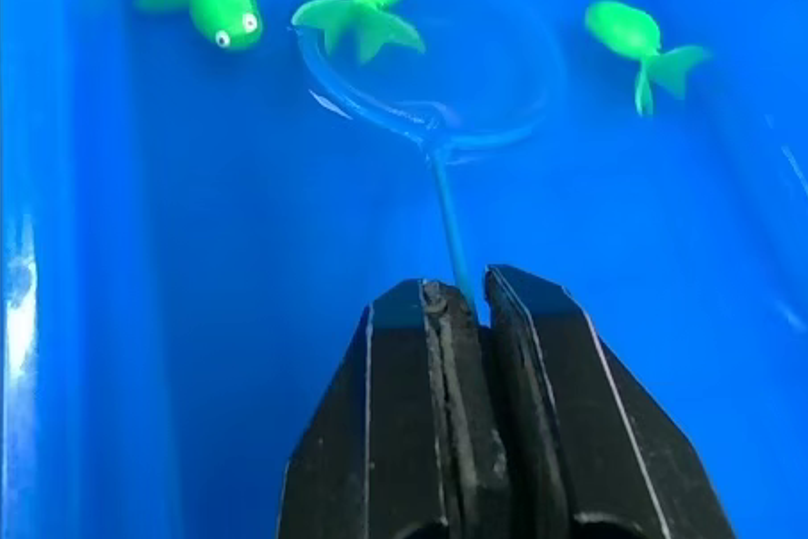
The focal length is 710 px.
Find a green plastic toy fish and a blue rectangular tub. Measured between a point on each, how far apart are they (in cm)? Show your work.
Green plastic toy fish: pixel (621, 27), depth ≈ 19.4 cm
Blue rectangular tub: pixel (767, 241), depth ≈ 19.1 cm
Difference in the image plane ≈ 7.1 cm
Depth difference = 19.4 − 19.1 = 0.3 cm
Total distance = √(difference in the image plane² + depth difference²) = √(7.1² + 0.3²) = 7.1 cm
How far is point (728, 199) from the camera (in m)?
0.195
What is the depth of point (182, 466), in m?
0.133
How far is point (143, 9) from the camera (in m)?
0.179
